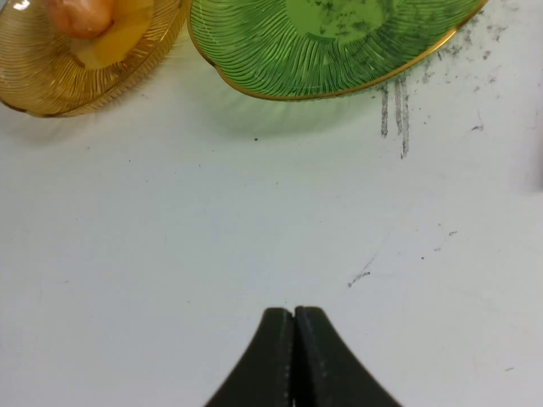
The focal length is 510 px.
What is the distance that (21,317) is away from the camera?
476mm

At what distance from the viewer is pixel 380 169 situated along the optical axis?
0.35 m

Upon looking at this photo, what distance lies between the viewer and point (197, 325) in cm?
38.1

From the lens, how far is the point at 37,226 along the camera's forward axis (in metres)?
0.51

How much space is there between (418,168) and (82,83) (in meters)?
0.34

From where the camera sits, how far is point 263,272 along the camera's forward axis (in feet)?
1.21

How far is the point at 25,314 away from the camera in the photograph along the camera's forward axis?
475 mm

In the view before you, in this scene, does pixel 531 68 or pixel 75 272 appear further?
pixel 75 272

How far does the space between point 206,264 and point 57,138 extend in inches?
9.92

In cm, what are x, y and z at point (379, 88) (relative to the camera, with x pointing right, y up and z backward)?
(7.9, 8.4, -37.5)

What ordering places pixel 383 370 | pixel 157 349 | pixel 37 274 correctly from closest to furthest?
pixel 383 370, pixel 157 349, pixel 37 274

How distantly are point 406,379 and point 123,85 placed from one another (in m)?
0.33

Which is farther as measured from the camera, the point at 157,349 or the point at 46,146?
the point at 46,146

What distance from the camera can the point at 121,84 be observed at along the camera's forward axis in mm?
449

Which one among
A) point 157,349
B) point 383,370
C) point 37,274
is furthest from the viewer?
point 37,274

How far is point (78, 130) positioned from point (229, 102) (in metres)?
0.18

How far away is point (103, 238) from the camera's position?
460 millimetres

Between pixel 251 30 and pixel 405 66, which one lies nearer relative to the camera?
pixel 405 66

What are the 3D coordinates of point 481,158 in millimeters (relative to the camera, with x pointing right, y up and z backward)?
(132, 28, -324)

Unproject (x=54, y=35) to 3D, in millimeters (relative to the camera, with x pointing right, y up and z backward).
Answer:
(-234, 181, -563)

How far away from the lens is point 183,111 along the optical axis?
0.46 metres

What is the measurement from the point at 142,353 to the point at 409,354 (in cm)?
20.6

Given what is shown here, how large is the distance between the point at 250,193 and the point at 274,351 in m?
0.31
